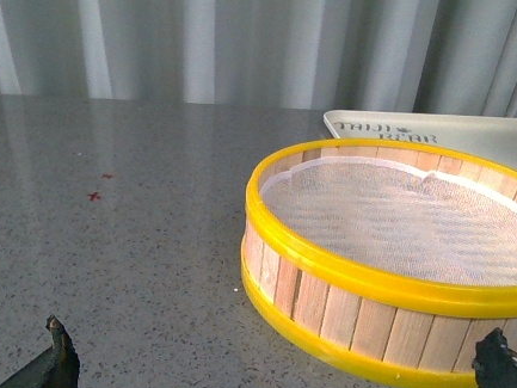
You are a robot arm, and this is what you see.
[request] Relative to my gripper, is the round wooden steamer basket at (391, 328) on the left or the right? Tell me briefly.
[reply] Pretty sure it's right.
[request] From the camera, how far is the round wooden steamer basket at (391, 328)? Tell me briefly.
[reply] 24.2 centimeters or so.
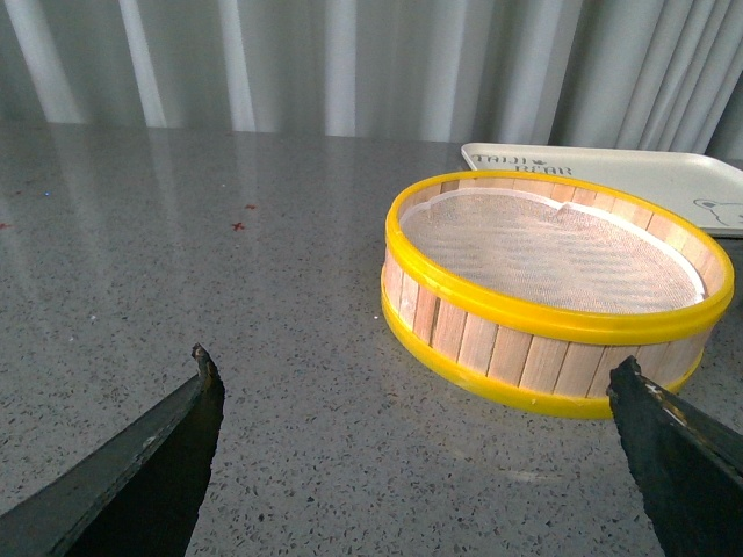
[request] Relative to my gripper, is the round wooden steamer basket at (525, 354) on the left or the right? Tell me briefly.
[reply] Pretty sure it's right.
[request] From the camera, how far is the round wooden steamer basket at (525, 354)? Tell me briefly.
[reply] 24.2 centimeters or so.
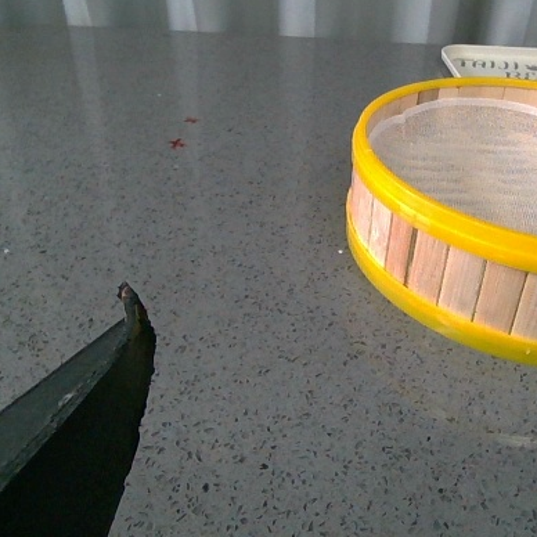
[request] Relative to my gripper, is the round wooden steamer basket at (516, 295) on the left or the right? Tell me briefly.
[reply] Pretty sure it's right.
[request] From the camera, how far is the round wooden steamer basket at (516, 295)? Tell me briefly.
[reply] 24.3 centimeters or so.
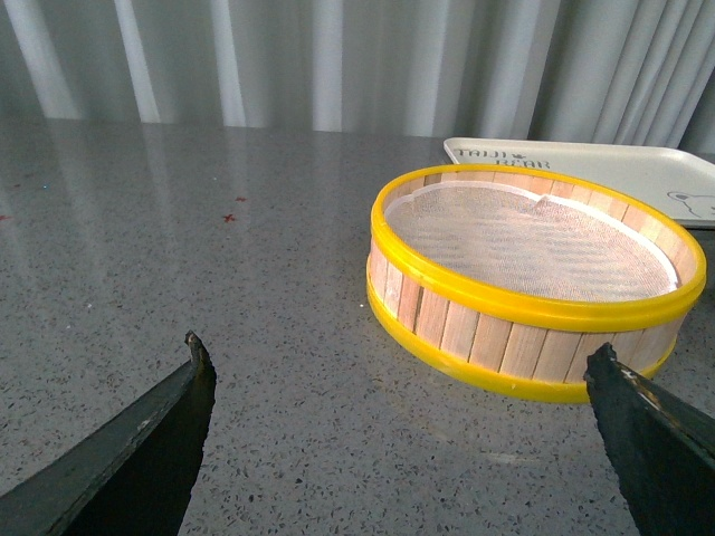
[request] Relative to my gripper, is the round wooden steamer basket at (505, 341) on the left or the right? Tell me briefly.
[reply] Pretty sure it's right.
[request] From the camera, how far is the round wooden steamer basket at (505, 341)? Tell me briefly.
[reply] 24.1 centimeters or so.
